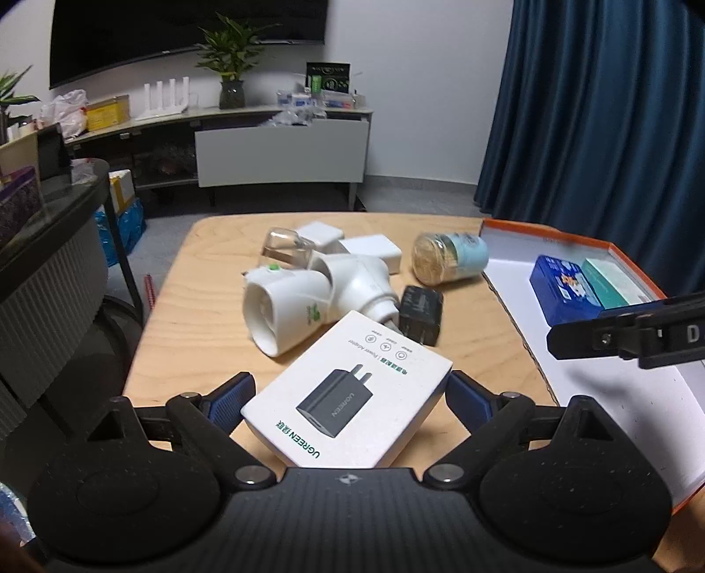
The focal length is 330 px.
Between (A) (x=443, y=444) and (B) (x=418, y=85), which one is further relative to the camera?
(B) (x=418, y=85)

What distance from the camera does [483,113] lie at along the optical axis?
145.8cm

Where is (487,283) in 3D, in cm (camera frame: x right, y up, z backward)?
(14.3, 2.0, -32.3)

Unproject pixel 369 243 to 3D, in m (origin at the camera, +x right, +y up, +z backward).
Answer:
(0.017, 0.056, -0.308)

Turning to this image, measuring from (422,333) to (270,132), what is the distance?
0.988 meters

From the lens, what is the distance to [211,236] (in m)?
0.353

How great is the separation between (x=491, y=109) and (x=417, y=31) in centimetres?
58.3

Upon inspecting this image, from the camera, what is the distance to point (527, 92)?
1096 millimetres

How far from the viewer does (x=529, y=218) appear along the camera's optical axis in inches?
50.94

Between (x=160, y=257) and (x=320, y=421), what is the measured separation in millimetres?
1110

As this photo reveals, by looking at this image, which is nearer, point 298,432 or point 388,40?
point 298,432

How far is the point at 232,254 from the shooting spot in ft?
1.071

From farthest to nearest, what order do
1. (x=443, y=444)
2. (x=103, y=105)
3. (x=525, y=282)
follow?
(x=103, y=105), (x=525, y=282), (x=443, y=444)

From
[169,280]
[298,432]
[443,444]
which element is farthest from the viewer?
[169,280]

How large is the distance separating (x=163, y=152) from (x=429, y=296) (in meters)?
1.277

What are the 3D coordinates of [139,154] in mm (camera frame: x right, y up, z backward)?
(-840, 589, -1011)

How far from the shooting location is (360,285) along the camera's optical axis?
222 millimetres

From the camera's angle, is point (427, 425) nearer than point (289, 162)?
Yes

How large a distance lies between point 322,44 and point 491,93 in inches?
36.06

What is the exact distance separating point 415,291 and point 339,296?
71mm

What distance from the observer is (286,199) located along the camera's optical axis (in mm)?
1418

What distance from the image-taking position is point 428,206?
5.125 feet

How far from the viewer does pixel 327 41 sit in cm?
114.5
